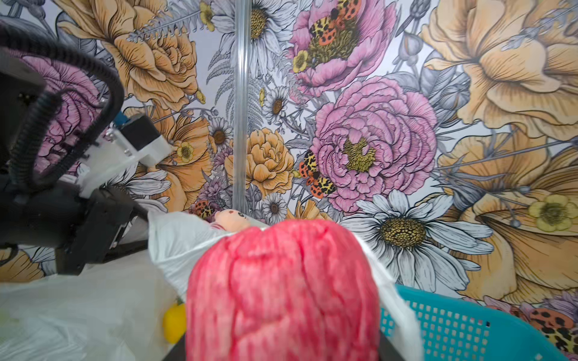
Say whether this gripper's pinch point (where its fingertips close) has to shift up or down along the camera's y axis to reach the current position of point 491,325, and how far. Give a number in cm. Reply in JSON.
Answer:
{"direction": "down", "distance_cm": 15.6}

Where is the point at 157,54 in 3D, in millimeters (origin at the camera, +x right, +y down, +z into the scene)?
(-353, -353, 568)

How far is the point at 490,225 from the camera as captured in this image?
427mm

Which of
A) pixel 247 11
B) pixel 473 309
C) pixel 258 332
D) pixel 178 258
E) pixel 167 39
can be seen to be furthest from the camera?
pixel 247 11

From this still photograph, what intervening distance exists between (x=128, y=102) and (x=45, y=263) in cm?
40.9

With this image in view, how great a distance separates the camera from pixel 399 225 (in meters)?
0.536

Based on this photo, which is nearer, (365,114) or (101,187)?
(101,187)

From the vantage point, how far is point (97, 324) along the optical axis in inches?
13.59

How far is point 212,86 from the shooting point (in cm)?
70.9

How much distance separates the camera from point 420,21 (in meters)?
0.455

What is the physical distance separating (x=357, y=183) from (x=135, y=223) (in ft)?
1.736

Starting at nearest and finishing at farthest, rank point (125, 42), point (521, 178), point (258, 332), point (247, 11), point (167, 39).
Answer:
point (258, 332) → point (521, 178) → point (125, 42) → point (167, 39) → point (247, 11)

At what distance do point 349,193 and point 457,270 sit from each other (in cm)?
29.6

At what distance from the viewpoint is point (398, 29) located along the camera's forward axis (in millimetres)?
482

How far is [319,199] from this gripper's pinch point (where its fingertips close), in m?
0.591

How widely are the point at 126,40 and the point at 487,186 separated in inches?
35.29

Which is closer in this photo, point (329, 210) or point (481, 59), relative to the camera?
point (481, 59)

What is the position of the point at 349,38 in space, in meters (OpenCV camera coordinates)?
(0.178, -0.382, 0.550)

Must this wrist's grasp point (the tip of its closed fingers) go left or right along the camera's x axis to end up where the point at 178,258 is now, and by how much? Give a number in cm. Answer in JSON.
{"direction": "left", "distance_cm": 9.1}

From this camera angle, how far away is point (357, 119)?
0.567 m

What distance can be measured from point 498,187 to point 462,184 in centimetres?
5.7

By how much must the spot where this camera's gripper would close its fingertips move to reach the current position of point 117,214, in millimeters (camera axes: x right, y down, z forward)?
(-151, -29, 88)

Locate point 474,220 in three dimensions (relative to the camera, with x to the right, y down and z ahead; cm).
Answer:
(41.8, 6.4, 44.2)

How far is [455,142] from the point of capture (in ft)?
1.458

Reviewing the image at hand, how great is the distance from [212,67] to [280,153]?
0.358 m

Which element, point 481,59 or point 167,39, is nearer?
point 481,59

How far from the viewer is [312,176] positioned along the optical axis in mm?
679
